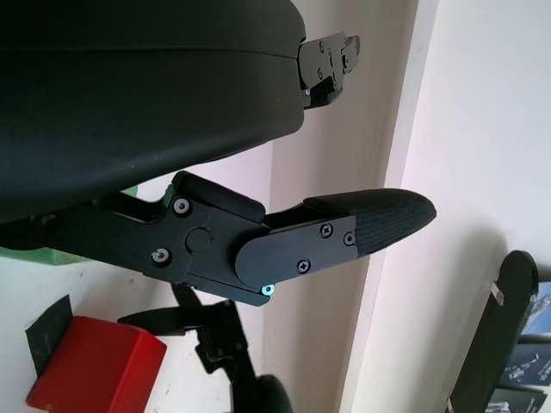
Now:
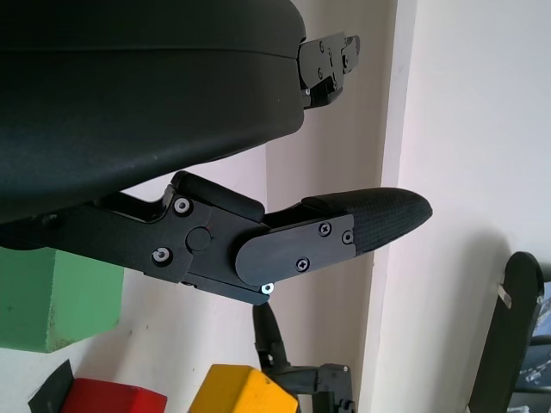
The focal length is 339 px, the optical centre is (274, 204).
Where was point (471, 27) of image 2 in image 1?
[494, 18]
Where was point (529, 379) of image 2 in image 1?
[512, 376]
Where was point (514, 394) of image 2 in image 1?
[496, 390]
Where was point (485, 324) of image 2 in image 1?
[474, 321]
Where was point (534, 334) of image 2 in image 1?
[522, 332]
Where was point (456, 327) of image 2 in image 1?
[446, 321]
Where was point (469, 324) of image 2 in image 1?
[459, 320]
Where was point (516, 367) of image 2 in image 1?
[502, 363]
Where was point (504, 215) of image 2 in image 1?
[505, 213]
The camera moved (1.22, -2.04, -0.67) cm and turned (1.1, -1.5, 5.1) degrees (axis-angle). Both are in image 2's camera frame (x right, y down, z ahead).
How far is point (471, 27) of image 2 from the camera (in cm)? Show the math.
In image 1: (494, 18)
Lens distortion: small
Without the rotation = (494, 18) rotated by (-1.1, 1.5, -5.1) degrees = (487, 4)
Shift in y = 4 − 27 = -23 px
Pixels from centre = 4 − 204 = -200 px
Depth = (focal length × move down − pixels from centre × move ahead) / shift = (339 × (-2.04) − (-200) × (-0.67)) / (-23) = (-691.56 − 134) / (-23) = -825.56 / (-23) = 35.9 cm
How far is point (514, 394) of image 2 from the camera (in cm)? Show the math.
In image 1: (496, 390)
Lens distortion: small
Without the rotation = (496, 390) rotated by (-1.1, 1.5, -5.1) degrees = (528, 381)
Shift in x = 528 − 514 = 14 px
Pixels from centre = 528 − 274 = 254 px
Depth = (focal length × move right − pixels from centre × move ahead) / shift = (339 × 1.22 − 254 × (-0.67)) / 14 = (413.58 − (-170.18)) / 14 = 583.76 / 14 = 41.7 cm
